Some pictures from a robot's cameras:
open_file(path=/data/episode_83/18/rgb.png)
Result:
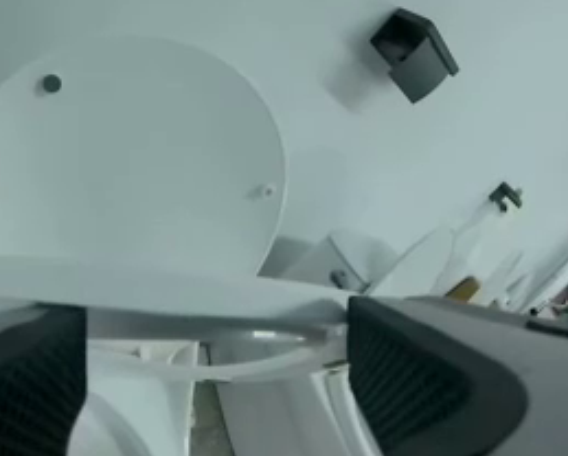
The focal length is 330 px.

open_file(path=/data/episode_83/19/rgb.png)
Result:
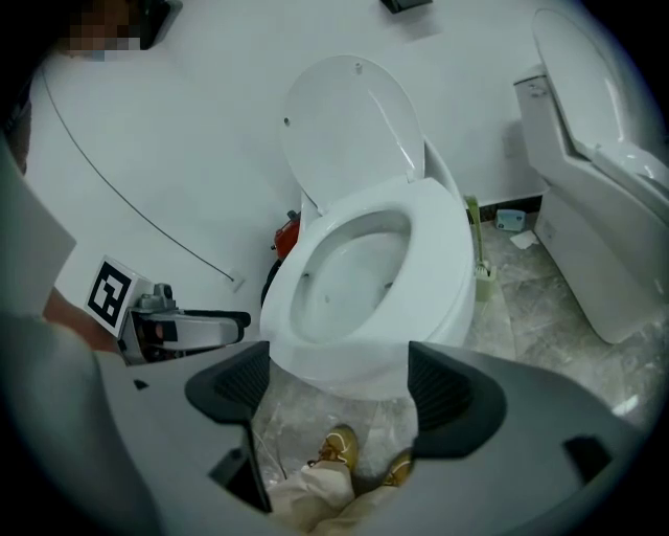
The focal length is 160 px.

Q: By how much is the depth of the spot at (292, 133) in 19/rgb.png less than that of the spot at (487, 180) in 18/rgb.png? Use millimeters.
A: 951 mm.
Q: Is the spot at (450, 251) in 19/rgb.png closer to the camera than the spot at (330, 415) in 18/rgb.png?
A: Yep.
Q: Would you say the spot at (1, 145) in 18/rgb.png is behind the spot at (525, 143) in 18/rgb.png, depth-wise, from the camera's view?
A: Nope.
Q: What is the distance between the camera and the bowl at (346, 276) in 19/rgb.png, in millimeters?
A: 421 mm.
